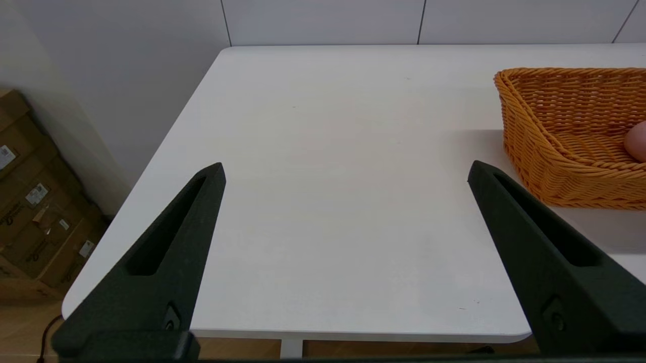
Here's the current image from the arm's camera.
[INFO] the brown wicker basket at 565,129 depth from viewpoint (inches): 17
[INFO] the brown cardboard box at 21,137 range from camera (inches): 34
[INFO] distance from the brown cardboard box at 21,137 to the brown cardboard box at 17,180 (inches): 4
